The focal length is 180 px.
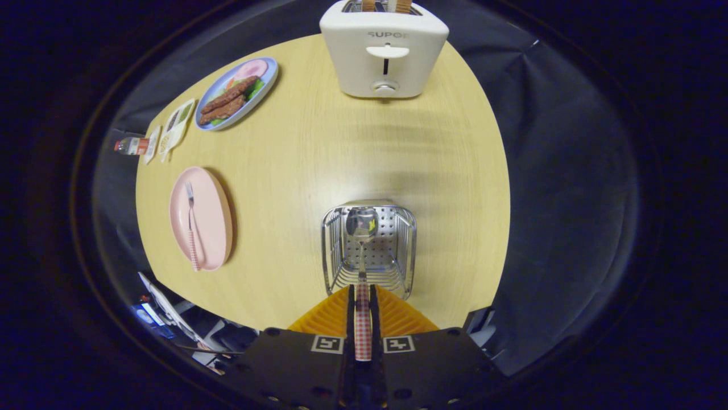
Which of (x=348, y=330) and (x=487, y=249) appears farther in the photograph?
(x=487, y=249)

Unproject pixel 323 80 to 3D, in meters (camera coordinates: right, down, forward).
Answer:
(-0.079, -0.257, 0.231)

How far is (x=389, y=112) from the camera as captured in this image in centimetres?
23.9

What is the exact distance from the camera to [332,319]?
8.7 cm

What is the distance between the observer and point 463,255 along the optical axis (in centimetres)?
25.3

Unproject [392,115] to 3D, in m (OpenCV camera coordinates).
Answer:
(0.035, -0.162, 0.239)

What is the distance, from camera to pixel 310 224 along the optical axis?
25.0 cm

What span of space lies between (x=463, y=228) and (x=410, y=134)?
178 mm

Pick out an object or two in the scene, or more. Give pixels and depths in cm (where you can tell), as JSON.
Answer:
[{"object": "fork", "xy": [192, 228]}, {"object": "wire cutlery holder", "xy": [398, 267]}, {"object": "white toaster", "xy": [384, 48]}, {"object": "small bottle", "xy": [129, 147]}, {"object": "pink plate", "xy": [213, 219], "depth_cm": 24.4}, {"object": "spoon", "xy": [362, 250]}]

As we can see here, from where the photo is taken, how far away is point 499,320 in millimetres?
293

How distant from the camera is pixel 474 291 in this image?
257mm

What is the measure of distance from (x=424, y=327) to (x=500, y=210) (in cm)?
26.7

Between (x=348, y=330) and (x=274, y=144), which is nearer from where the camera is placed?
(x=348, y=330)

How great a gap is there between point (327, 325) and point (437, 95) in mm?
360

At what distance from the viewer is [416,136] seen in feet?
0.793

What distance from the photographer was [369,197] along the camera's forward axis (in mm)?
247

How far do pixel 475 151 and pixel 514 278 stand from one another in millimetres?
376

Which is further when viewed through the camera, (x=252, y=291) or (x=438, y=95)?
(x=252, y=291)
